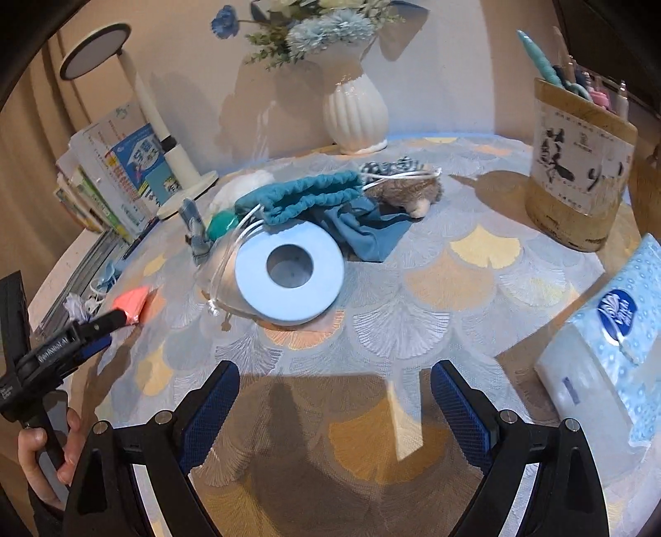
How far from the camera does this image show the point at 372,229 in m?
0.202

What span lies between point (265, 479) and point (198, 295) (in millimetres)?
172

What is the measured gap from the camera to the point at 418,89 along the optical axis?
29.0 centimetres

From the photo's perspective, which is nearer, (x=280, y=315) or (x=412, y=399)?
(x=412, y=399)

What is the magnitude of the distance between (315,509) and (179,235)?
1.207 feet

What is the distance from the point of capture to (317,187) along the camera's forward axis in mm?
151

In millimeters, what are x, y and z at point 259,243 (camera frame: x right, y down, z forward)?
(-46, -31, 151)

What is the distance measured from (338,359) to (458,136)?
38.8 centimetres

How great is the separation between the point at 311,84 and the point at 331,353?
423 millimetres

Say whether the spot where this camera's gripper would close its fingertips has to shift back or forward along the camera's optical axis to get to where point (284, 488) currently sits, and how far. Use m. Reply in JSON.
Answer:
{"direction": "back", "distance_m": 0.029}

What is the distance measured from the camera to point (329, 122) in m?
0.292

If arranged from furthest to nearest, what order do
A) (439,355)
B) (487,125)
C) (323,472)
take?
(487,125) > (439,355) > (323,472)

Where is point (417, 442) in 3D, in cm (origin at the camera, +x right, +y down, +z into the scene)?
(4.0, 7.1, 10.1)

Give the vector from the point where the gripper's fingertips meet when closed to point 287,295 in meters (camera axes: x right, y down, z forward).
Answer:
(-0.028, -0.035, 0.018)

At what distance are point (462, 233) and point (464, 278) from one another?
0.047 meters

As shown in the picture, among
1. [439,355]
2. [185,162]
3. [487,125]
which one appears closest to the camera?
[439,355]

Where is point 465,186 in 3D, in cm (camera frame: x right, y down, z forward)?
(13.1, -10.5, 21.3)

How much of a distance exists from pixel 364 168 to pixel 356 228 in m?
0.073

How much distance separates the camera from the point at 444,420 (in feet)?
0.341

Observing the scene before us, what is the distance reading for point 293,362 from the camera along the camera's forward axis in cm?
14.8

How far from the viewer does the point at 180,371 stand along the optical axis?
6.51 inches

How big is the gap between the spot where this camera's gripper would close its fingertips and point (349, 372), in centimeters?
1.2

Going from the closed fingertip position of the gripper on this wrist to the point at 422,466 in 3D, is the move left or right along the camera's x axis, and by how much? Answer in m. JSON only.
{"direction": "right", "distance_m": 0.041}

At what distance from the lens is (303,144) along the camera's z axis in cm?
41.7

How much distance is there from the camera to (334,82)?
0.250m

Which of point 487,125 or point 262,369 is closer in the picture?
point 262,369

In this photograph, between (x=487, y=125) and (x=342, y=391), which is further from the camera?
(x=487, y=125)
